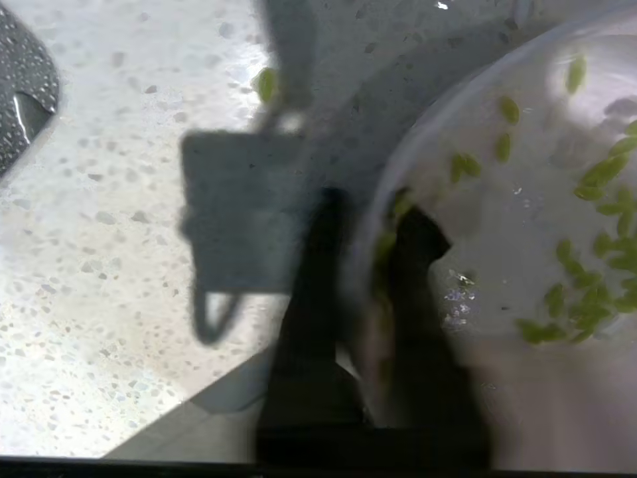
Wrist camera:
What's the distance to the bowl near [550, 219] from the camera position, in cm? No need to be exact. 13 centimetres.
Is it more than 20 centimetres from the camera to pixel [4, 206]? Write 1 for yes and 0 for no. 0
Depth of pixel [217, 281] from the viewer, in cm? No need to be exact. 14 centimetres.
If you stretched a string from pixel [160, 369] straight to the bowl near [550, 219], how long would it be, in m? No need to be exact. 0.14 metres.
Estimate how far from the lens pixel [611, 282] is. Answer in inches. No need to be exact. 5 inches.
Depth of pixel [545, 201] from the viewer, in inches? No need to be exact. 5 inches.
